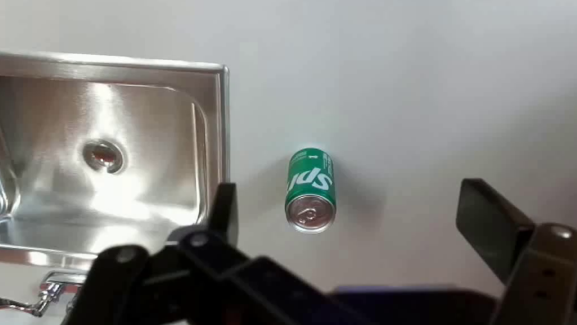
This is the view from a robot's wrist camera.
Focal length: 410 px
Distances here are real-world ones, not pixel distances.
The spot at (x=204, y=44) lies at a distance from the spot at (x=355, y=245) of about 13.8 inches.
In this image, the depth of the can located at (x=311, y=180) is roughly 18.9 inches.
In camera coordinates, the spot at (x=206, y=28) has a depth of 18.3 inches.
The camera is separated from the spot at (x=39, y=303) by 27.0 inches.
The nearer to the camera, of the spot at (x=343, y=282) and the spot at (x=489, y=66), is the spot at (x=489, y=66).
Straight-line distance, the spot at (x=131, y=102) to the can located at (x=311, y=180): 11.4 inches.
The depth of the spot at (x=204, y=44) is 18.6 inches.
